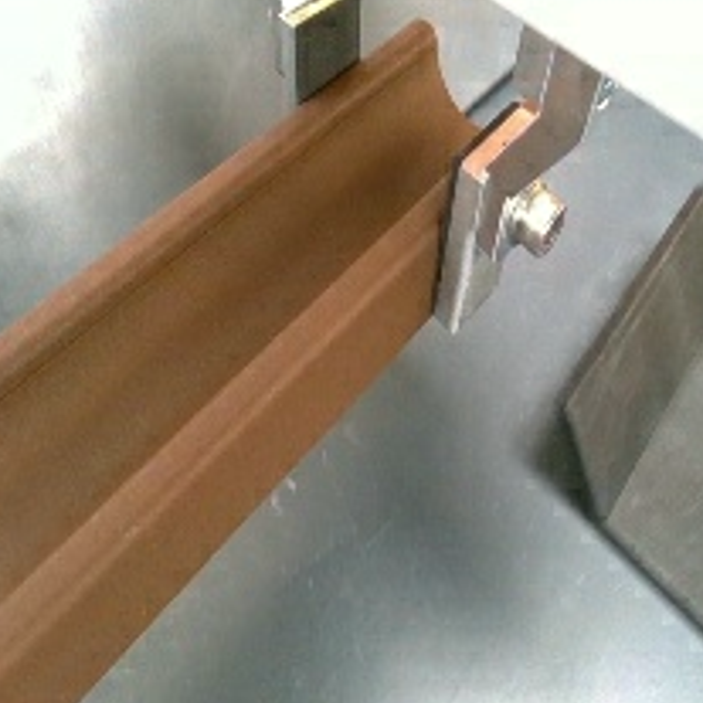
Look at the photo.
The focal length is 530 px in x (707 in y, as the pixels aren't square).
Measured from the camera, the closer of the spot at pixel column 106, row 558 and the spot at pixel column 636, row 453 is the spot at pixel column 106, row 558.
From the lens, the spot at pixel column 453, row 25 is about 30.0 centimetres away.
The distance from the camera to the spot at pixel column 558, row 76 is 10.3 centimetres.
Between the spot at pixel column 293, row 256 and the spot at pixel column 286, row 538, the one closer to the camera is the spot at pixel column 293, row 256.
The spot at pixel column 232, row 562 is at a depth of 19.2 centimetres.
